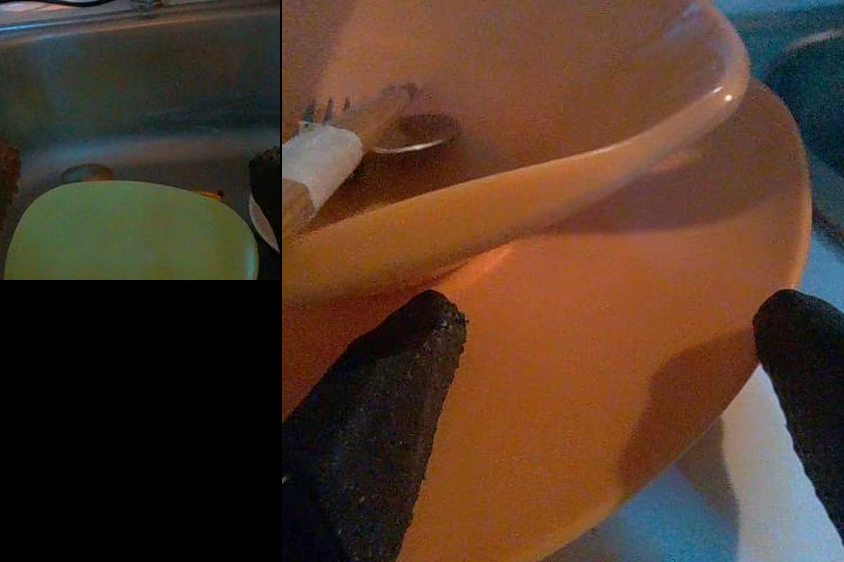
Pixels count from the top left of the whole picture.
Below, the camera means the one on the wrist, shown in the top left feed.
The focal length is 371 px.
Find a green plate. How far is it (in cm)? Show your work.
Position in the image: (128, 276)
Edge pixels: (4, 267), (258, 267)
Span in the image = 258 - 4 = 254 px
Actual span ~ 22.1 cm
Depth = focal length * actual span / span in the image = 371 * 22.1 / 254 = 32.3 cm
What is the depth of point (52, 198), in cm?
39.5
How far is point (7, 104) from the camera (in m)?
0.400
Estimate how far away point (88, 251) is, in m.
0.335
